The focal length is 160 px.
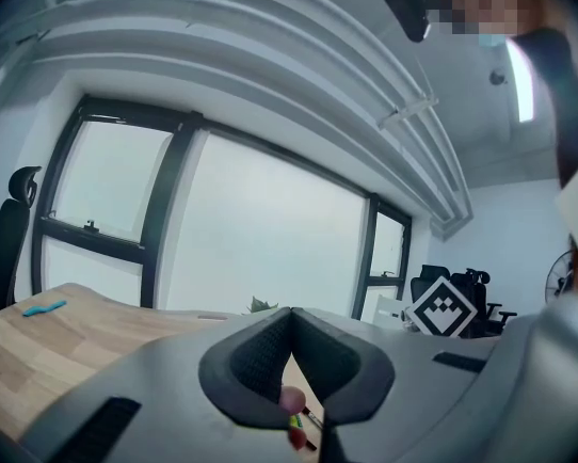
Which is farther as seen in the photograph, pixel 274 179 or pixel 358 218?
pixel 358 218

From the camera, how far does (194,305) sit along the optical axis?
2.856 ft

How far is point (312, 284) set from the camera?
1.26 m

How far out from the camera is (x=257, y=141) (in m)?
1.00

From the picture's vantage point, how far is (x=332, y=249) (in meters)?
1.35

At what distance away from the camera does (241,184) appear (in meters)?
1.02

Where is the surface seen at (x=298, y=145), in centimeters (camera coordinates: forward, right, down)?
(103.3, 6.4, -59.4)

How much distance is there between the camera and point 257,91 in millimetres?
713

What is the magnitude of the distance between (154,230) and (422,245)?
259.5 cm

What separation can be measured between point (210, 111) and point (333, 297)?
167.4cm

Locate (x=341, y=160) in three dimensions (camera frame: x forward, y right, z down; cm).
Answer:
(109.9, 38.9, -52.1)

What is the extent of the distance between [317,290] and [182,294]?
3.256 feet

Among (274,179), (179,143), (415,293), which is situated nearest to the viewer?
(179,143)

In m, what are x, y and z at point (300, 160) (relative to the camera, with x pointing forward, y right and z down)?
(1.150, 0.085, -0.534)

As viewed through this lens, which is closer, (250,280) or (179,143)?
(179,143)

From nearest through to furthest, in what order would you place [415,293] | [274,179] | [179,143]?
[179,143] < [274,179] < [415,293]

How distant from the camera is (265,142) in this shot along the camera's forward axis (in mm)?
1025

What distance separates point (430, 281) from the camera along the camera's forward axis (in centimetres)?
126.0

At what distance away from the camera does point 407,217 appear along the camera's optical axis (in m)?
1.85

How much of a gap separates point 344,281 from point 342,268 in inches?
5.13

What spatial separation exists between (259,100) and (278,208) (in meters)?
0.69

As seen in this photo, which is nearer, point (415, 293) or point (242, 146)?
point (242, 146)

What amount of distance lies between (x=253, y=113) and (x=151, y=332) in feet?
3.58
